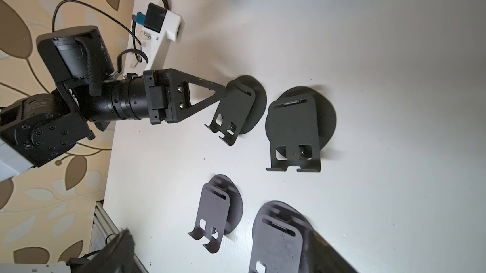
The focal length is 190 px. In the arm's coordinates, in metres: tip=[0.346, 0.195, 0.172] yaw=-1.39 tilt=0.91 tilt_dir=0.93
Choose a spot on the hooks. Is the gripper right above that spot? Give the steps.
Hooks: pixel (236, 104)
Spot straight below the gripper: (315, 201)
Offset right in the picture ≈ -0.099 m
Offset up in the picture ≈ 0.125 m
Picture right, in the arm's axes = (cos(yaw), sin(yaw)) = (cos(-1.39), sin(-1.39)) = (0.180, -0.984)
Picture up, in the arm's axes = (-sin(yaw), cos(yaw)) = (0.984, 0.180)
Move = offset right · picture right + offset up · picture up = -0.099 · (0.180, -0.984) + 0.125 · (0.984, 0.180) = (0.105, 0.120) m
Target = tip + move = (0.346, 0.195) + (0.105, 0.120) = (0.451, 0.315) m
Distance to move = √(0.105² + 0.120²) = 0.159 m
Lined up (within 0.02 m)? 0.159 ≥ 0.02, so no
